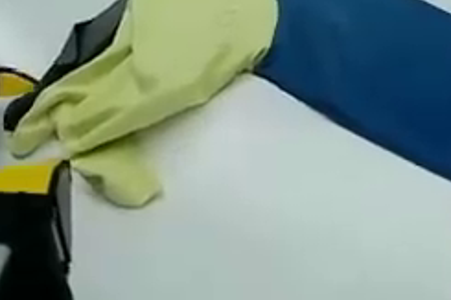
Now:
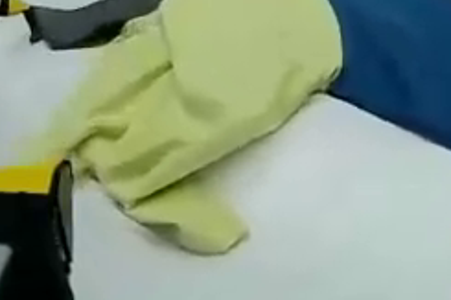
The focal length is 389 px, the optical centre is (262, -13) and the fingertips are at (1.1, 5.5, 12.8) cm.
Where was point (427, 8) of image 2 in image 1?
out of view
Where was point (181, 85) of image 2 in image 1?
[134, 62]
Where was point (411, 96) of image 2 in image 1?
[331, 81]
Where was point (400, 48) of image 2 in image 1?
[326, 34]
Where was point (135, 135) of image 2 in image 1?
[90, 102]
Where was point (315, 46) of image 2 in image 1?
[250, 30]
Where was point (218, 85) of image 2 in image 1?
[158, 62]
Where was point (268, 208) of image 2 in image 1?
[183, 170]
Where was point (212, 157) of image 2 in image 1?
[144, 123]
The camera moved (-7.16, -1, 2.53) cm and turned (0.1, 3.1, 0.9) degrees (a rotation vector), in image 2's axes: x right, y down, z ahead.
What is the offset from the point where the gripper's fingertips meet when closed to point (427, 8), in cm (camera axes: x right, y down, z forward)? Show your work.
Same point in image 1: out of view, so can't triangulate
Depth by eye: about 31.4 cm
Right of the camera: about 14.3 cm
Down from the camera: about 1.8 cm
Offset = (right, down, depth) - fingertips = (14.3, 1.8, 31.4) - (1.1, 5.5, 12.8) = (13.2, -3.7, 18.6) cm
Between the fingers? no
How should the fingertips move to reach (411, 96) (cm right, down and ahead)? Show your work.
Same point in image 1: (331, 81)
Lens distortion: too large to triangulate
Depth by eye: about 24.7 cm
Right of the camera: about 10.3 cm
Down from the camera: about 7.5 cm
Offset = (right, down, depth) - fingertips = (10.3, 7.5, 24.7) - (1.1, 5.5, 12.8) = (9.2, 2.0, 11.9) cm
Between the fingers? no
